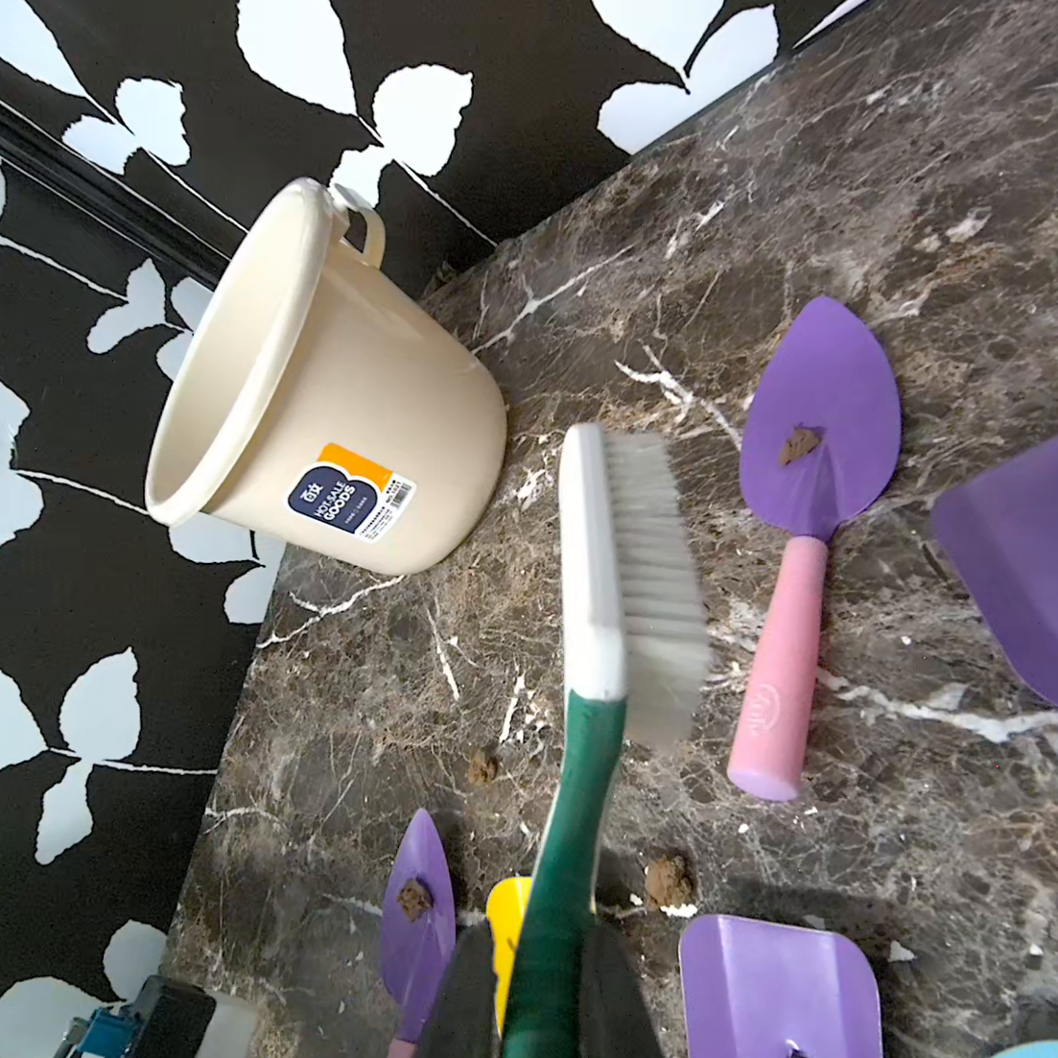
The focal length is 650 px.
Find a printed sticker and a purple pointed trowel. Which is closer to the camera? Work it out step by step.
Printed sticker: pixel (345, 493), depth ≈ 39.7 cm
Purple pointed trowel: pixel (819, 450), depth ≈ 29.2 cm
Depths: 29.2 < 39.7
Closer: purple pointed trowel
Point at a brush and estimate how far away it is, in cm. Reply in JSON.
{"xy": [633, 618], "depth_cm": 12.7}
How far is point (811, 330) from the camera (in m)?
0.303
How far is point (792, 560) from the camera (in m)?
0.271
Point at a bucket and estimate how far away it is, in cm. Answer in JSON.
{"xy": [333, 426], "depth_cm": 36.8}
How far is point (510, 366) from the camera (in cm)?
50.7
